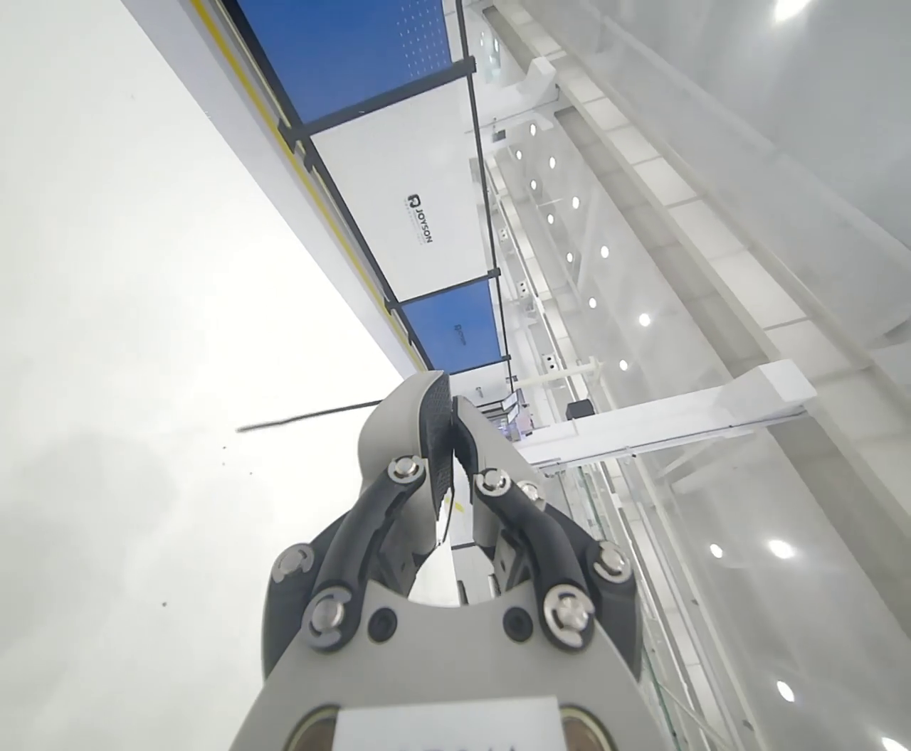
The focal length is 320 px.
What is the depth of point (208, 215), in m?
0.263
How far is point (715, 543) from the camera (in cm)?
348.7
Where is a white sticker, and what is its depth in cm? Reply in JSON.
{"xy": [498, 723], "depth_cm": 4.6}
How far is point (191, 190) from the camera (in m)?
0.250
